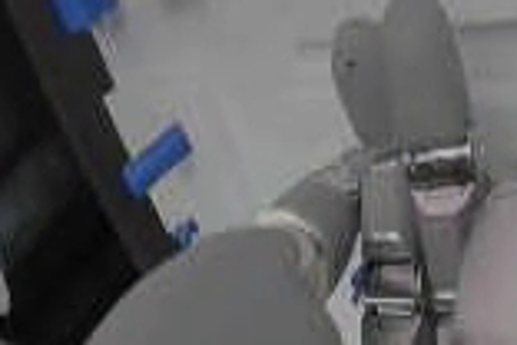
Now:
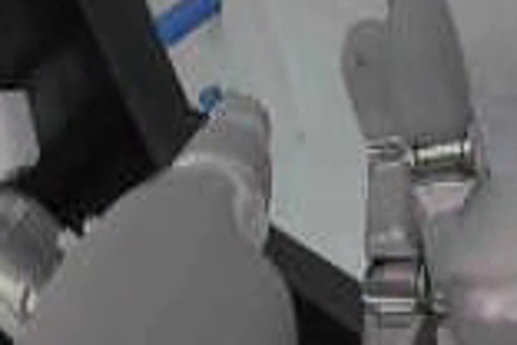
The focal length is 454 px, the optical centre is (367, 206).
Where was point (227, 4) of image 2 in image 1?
[197, 146]
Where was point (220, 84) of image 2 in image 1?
[194, 219]
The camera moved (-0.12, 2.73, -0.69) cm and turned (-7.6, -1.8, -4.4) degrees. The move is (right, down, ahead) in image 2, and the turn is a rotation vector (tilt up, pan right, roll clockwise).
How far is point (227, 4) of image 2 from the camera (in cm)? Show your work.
Match in image 1: (197, 146)
Lens distortion: too large to triangulate
Estimated depth ≈ 24.4 cm
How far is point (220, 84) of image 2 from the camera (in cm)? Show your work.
Match in image 1: (194, 219)
Lens distortion: too large to triangulate
Estimated depth ≈ 30.2 cm
